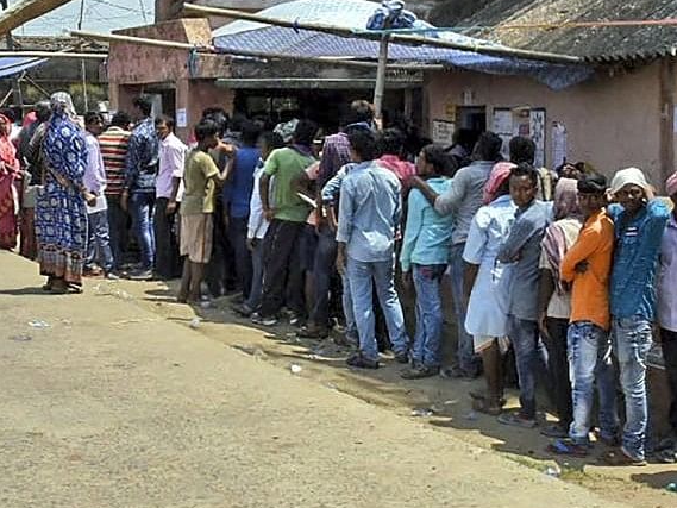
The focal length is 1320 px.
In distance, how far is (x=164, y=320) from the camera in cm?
970

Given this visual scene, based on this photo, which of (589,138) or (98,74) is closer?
(589,138)

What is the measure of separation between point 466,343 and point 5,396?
136 inches

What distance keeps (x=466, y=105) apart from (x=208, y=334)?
18.8 ft

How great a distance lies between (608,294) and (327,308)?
394 cm

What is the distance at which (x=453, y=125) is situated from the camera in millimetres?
15496

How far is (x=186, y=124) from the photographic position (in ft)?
52.7

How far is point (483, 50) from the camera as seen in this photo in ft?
36.3

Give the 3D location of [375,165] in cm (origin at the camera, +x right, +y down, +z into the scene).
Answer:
(27, -64, 959)

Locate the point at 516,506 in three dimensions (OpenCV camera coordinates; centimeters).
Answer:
(72, 101, 530)

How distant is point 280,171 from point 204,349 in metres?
2.58

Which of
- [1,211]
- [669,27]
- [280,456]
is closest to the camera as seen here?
[280,456]

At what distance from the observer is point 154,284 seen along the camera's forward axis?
13117 millimetres

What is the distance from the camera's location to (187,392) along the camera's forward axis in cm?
730

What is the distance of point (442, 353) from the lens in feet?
32.3

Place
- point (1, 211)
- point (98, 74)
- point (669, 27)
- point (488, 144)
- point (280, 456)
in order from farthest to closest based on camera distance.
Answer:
point (98, 74) > point (1, 211) > point (669, 27) > point (488, 144) > point (280, 456)

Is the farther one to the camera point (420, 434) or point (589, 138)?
point (589, 138)

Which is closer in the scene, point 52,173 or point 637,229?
point 637,229

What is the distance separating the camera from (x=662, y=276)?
7.35 metres

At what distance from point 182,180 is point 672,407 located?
5.88 metres

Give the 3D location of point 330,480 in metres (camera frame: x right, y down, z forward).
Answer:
(-0.03, 0.96, 5.64)

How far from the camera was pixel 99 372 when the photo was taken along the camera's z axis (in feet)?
25.5

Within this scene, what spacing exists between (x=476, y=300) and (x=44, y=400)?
108 inches
